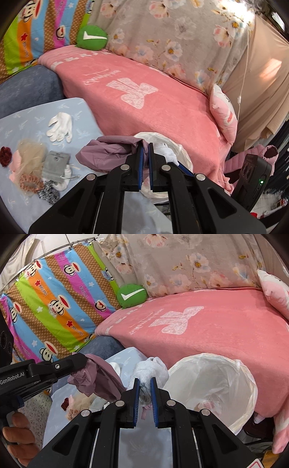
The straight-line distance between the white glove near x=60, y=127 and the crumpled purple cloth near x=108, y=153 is 29.0 centimetres.
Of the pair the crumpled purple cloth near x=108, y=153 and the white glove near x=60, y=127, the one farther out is the white glove.
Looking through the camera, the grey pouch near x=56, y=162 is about 20.2 centimetres away.
